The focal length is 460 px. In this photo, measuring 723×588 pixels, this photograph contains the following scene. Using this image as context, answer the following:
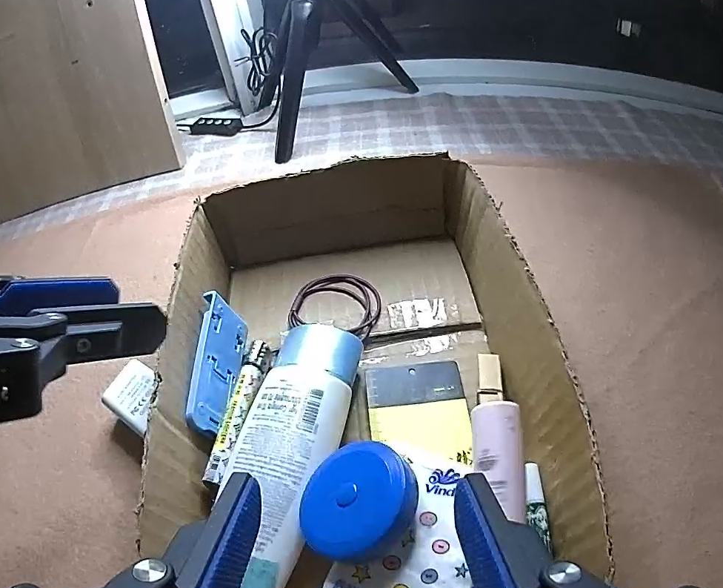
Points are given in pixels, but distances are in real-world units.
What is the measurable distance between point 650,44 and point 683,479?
0.548 m

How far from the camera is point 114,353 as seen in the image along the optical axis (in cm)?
13.5

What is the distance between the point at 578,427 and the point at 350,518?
0.305 feet

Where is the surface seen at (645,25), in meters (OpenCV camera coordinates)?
(0.358, -0.364, 0.430)

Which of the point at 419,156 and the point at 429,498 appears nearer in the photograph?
the point at 429,498

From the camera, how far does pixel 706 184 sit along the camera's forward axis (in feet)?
1.131

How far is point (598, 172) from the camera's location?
35.9 cm

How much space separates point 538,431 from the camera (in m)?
0.185

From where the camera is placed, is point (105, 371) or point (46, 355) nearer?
point (46, 355)

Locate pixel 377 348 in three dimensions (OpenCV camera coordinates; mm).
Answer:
(9, 30, 252)

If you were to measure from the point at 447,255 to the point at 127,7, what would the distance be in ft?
1.223

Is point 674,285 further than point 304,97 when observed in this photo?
No

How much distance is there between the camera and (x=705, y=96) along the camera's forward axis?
0.466 metres

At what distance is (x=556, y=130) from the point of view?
418 mm

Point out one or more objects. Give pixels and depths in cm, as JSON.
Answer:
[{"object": "blue round case", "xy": [358, 503], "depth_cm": 15.4}, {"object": "tissue pack", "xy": [421, 577], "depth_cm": 14.3}, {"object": "power strip", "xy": [217, 125], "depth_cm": 47.3}, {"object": "blue holder", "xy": [215, 370], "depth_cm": 22.4}, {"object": "lighter", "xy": [235, 414], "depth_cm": 20.9}, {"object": "white bottle", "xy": [291, 437], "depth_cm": 19.1}]

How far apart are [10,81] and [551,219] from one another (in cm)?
55.4

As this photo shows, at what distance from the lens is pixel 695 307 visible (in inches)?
9.99

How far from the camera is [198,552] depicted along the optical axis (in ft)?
0.247
